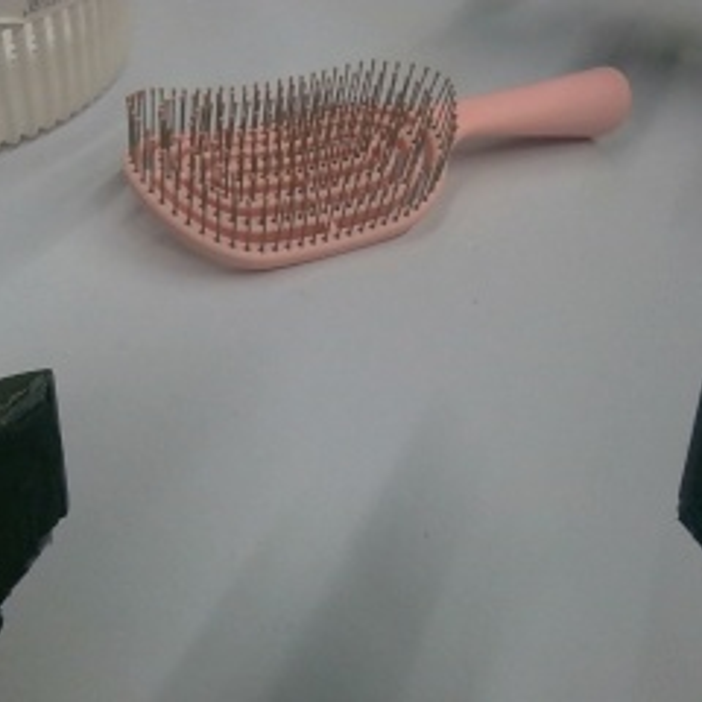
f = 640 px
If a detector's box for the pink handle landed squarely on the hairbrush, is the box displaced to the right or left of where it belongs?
Left.

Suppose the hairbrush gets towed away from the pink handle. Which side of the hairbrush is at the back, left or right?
Right.

